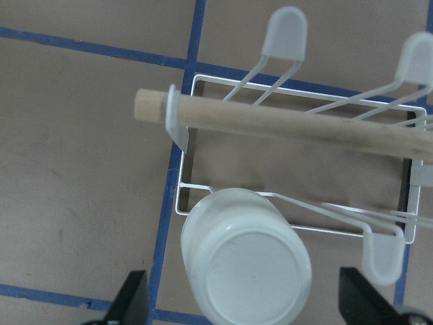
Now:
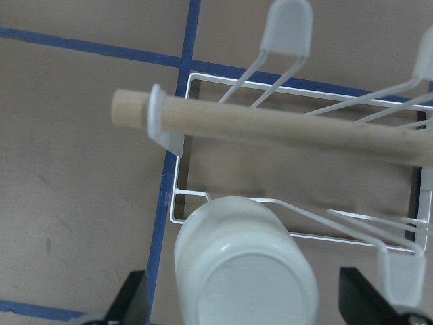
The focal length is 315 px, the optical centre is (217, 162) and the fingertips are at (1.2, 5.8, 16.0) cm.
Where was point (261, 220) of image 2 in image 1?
[261, 206]
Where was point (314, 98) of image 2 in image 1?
[310, 98]
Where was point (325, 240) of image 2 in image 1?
[320, 231]
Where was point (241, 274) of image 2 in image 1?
[243, 250]
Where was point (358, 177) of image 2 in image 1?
[351, 173]
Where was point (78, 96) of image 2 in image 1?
[89, 95]
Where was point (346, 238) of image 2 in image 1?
[339, 230]
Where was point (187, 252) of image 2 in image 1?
[195, 233]
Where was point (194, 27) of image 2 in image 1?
[198, 31]
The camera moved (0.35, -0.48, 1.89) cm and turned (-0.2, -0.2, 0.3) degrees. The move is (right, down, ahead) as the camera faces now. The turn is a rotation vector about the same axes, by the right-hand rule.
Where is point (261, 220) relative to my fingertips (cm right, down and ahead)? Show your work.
In image 1: (261, 206)
Lens distortion: small
Corrected for the turn = (261, 206) rotated by (0.2, 0.2, -0.3) degrees = (262, 205)
Shift in y = 205 - 220 = -15 px
Pixels from centre = 205 - 162 = 43 px
Depth = (focal length * move down - pixels from centre * move ahead) / shift = (315 * (-0.48) - 43 * 1.89) / (-15) = (-151.2 - 81.27) / (-15) = -232.47 / (-15) = 15.5 cm
Right of the camera = (x - centre x) * depth / focal length = (261 - 217) * 15.5 / 315 = 2.2 cm
Down from the camera = (y - centre y) * depth / focal length = (220 - 162) * 15.5 / 315 = 2.9 cm
From the fingertips = (right, down, depth) - fingertips = (2.2, 2.9, 15.5) - (1.2, 5.8, 16.0) = (1.0, -2.9, -0.5) cm
Would closing now pinch that exact spot? no
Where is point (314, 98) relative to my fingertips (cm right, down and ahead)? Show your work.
In image 1: (310, 98)
Lens distortion: small
Corrected for the turn = (310, 98) rotated by (0.2, 0.2, -0.3) degrees = (311, 96)
Shift in x = 311 - 314 = -3 px, too small to triangulate
Estimated depth: about 29.1 cm
Right of the camera = (x - centre x) * depth / focal length = (314 - 217) * 29.1 / 315 = 9.0 cm
Down from the camera = (y - centre y) * depth / focal length = (98 - 162) * 29.1 / 315 = -5.9 cm
From the fingertips = (right, down, depth) - fingertips = (9.0, -5.9, 29.1) - (1.2, 5.8, 16.0) = (7.8, -11.7, 13.1) cm
Would closing now pinch that exact spot? no
